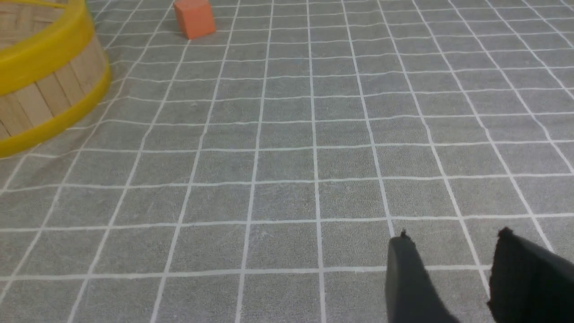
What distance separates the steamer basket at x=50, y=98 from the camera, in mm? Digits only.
356
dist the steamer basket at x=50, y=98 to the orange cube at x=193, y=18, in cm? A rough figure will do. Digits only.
20
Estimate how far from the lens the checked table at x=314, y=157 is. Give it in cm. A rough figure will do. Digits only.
33
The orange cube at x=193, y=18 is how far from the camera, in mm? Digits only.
493
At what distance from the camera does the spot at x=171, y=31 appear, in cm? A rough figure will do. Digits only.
53
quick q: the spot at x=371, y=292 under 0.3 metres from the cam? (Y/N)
Y.
